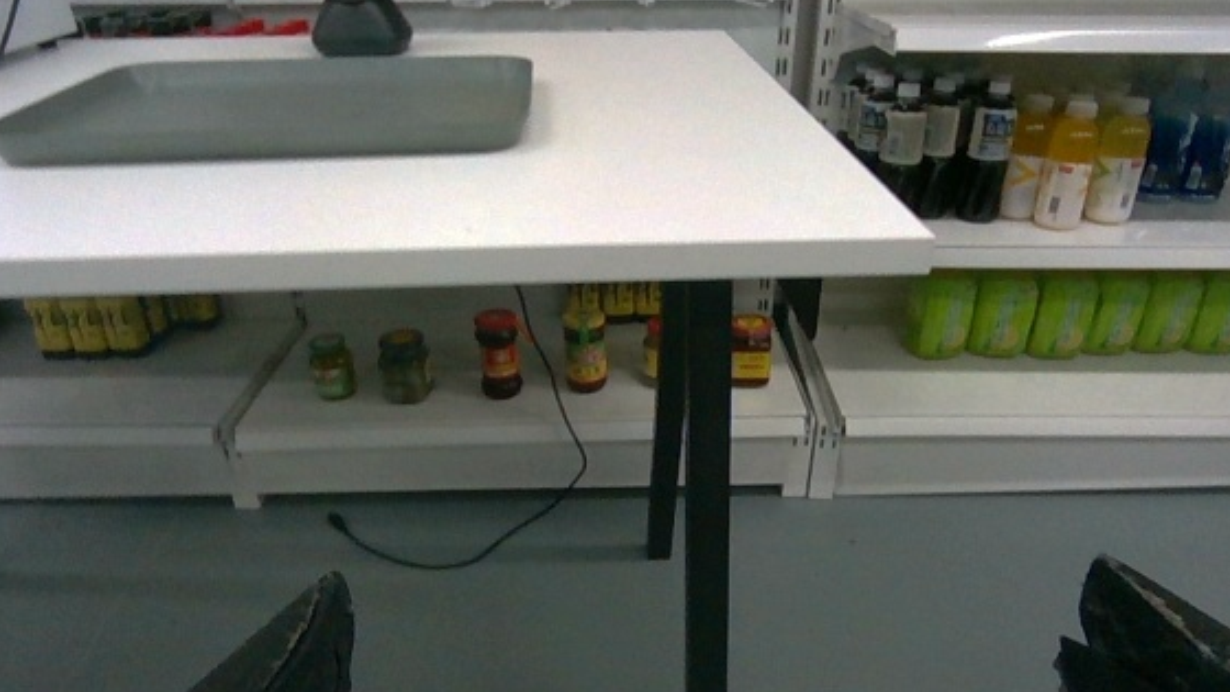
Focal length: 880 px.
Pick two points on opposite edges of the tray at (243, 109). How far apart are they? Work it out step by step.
Actual size ≈ 37.5 cm
Edges: (2, 116), (527, 101)
Size in the image = sqrt((527 - 2)^2 + (116 - 101)^2) = 525 px
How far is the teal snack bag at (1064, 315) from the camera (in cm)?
152.8
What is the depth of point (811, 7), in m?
1.47
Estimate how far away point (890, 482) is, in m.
1.47
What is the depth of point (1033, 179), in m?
1.35
